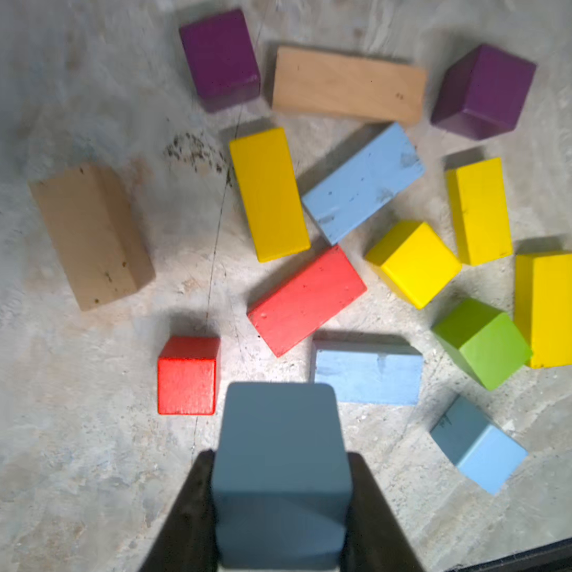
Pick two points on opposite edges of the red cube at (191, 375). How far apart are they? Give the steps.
True span ≈ 2.9 cm
Opposite edges: (158, 375), (216, 376)
Apparent span = √((216 − 158)² + (376 − 375)²) = 58 px
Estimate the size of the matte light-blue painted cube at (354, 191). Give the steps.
True span ≈ 6.1 cm
Opposite edges: (316, 222), (412, 145)
Apparent span = √((412 − 316)² + (222 − 145)²) = 123 px
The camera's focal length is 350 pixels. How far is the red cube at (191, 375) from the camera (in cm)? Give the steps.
Depth = focal length × true span / apparent span = 350 × 2.9 / 58 = 17.5 cm
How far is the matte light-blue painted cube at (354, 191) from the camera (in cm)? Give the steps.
Depth = focal length × true span / apparent span = 350 × 6.1 / 123 = 17.4 cm
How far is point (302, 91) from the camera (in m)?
0.17
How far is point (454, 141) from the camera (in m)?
0.19
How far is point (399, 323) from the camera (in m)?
0.21
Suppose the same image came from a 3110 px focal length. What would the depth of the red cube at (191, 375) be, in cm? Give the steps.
Depth = focal length × true span / apparent span = 3110 × 2.9 / 58 = 155.5 cm
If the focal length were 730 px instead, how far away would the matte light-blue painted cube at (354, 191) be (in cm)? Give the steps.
Depth = focal length × true span / apparent span = 730 × 6.1 / 123 = 36.2 cm
